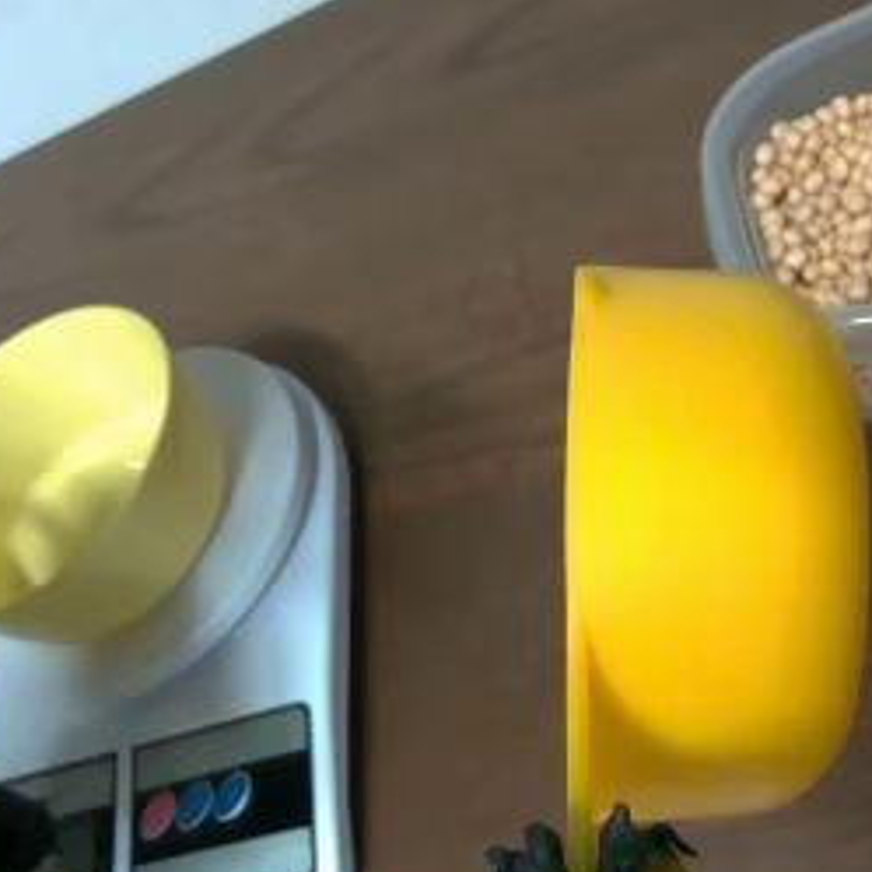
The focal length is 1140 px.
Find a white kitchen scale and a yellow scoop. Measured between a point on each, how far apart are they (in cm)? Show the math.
White kitchen scale: at (166, 733), depth ≈ 36.6 cm
Yellow scoop: at (719, 485), depth ≈ 10.2 cm
Offset in the image plane ≈ 15.6 cm
Depth offset = 36.6 − 10.2 = 26.4 cm
Distance = √(offset in the image plane² + depth offset²) = √(15.6² + 26.4²) = 30.7 cm
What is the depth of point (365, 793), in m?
0.35
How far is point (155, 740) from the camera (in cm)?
36.7
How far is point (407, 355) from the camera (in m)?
0.44
